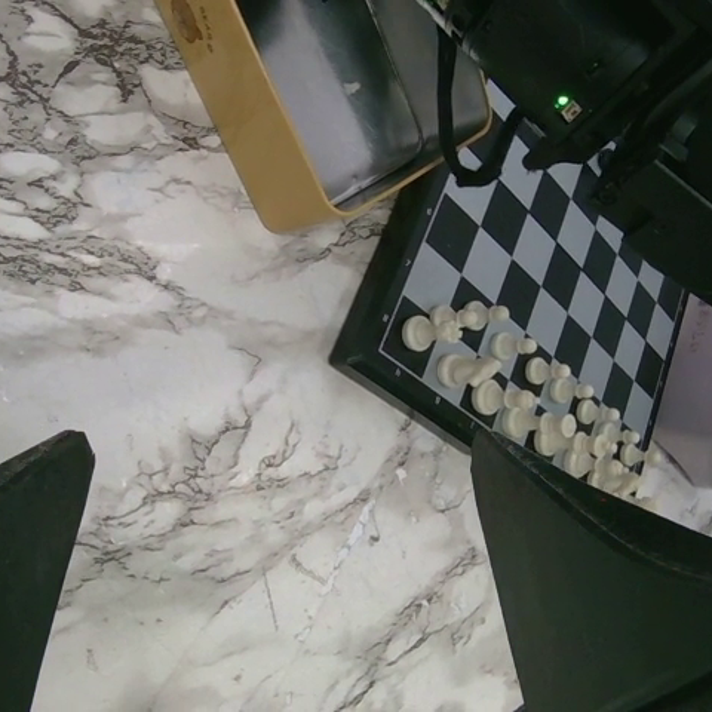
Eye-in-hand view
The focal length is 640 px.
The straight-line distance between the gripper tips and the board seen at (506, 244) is 264 millimetres.
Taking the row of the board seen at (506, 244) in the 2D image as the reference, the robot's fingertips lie below it.
